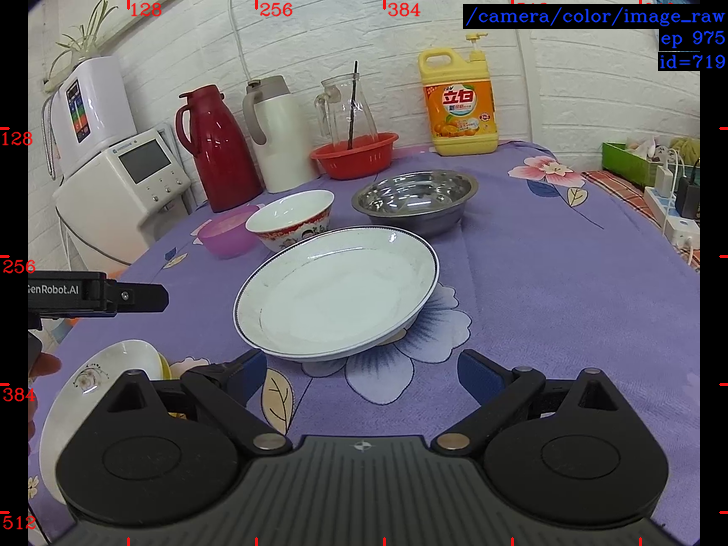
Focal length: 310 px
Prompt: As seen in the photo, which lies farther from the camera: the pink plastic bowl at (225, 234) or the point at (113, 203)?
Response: That would be the point at (113, 203).

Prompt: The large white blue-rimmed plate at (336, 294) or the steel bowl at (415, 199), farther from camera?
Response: It's the steel bowl.

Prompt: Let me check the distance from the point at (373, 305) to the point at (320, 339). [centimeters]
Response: About 5.3 cm.

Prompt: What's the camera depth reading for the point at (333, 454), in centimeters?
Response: It's 5.2 cm away.

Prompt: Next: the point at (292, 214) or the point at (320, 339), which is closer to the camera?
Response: The point at (320, 339) is nearer the lens.

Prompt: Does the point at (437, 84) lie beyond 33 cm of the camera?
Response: Yes

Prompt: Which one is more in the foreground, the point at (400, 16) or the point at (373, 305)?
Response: Should be the point at (373, 305).

